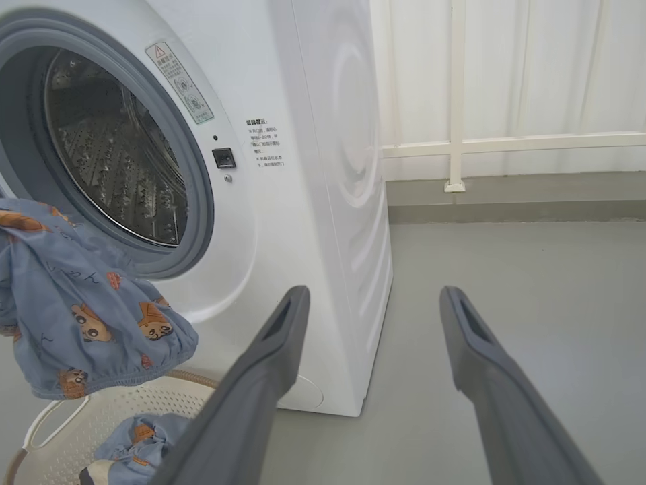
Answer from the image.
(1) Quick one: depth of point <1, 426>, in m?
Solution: Around 0.684m.
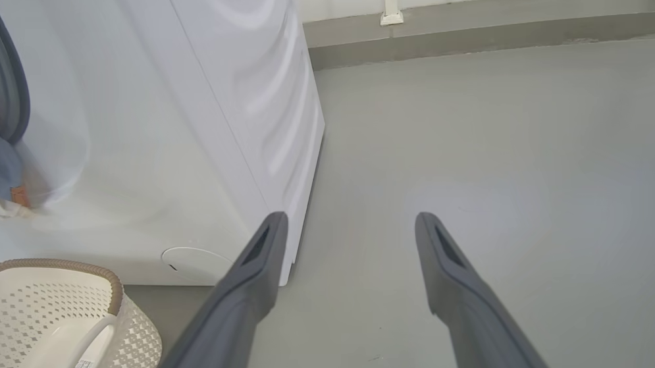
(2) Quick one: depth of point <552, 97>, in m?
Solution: Around 0.643m.
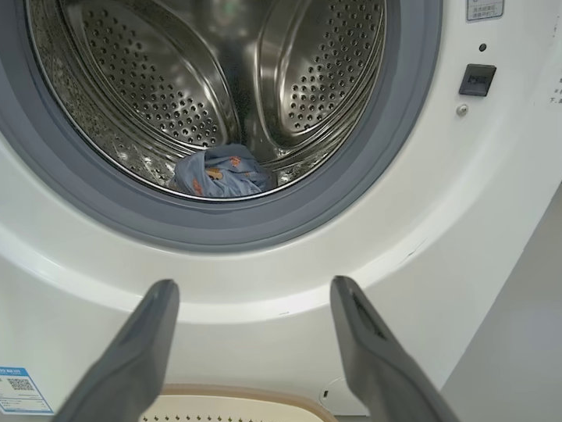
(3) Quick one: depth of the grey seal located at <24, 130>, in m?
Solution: Around 0.265m.
